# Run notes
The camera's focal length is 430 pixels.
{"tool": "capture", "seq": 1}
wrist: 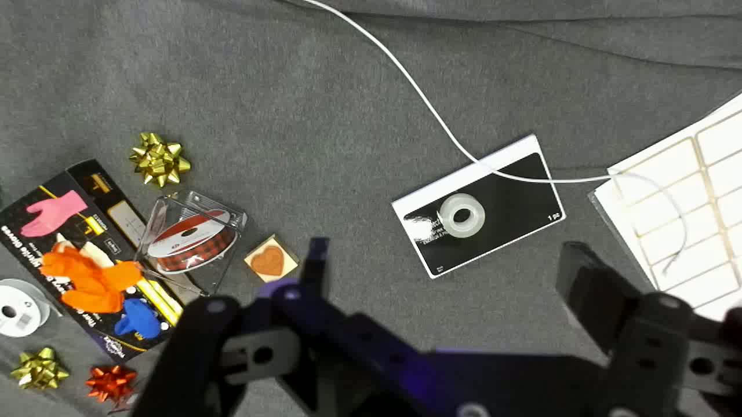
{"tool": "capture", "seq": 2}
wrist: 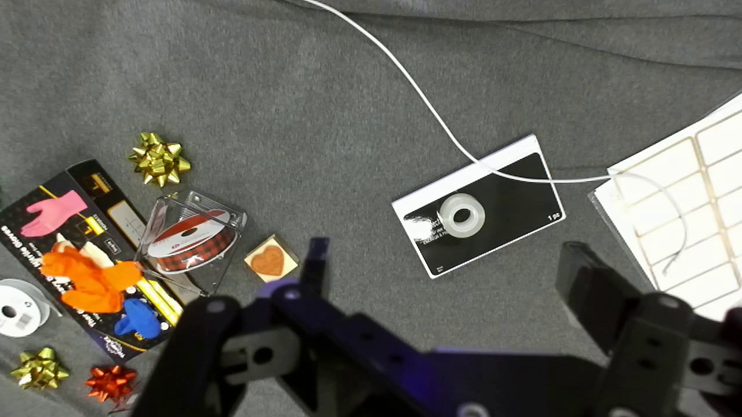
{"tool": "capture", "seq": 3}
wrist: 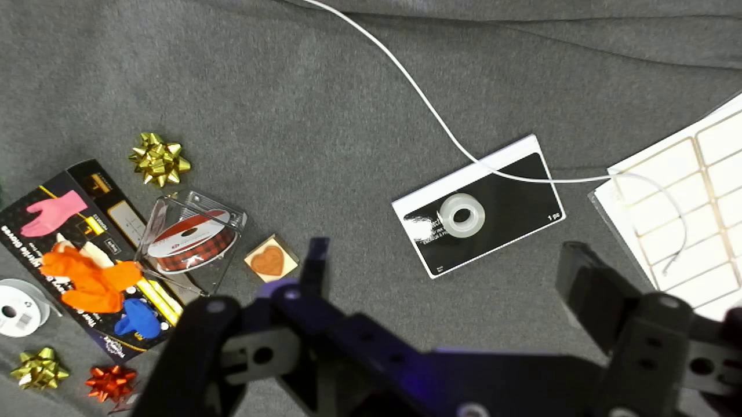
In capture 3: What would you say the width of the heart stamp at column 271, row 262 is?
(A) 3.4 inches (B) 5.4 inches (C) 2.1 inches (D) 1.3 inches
(C) 2.1 inches
